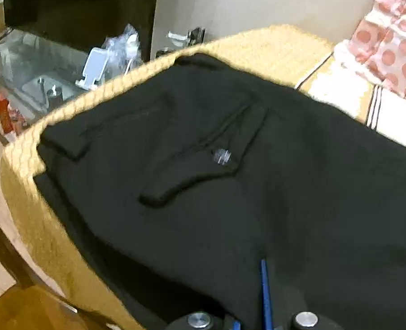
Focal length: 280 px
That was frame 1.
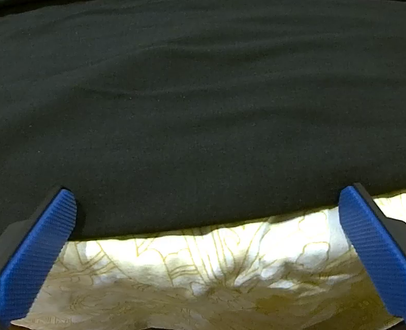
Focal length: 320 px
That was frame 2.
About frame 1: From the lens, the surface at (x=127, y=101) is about 0.203 meters away.
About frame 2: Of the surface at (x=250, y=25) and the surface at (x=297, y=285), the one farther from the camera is the surface at (x=250, y=25).
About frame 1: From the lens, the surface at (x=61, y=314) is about 0.399 meters away.
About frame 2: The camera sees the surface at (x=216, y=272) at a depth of 0.112 meters.
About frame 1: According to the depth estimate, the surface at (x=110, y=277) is 0.126 meters from the camera.
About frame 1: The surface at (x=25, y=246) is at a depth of 0.267 meters.
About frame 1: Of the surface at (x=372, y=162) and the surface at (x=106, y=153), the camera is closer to the surface at (x=106, y=153).
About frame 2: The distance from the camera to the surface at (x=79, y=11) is 0.206 meters.
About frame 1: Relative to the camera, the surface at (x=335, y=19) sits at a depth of 0.520 meters.
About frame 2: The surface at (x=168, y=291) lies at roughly 0.118 meters from the camera.
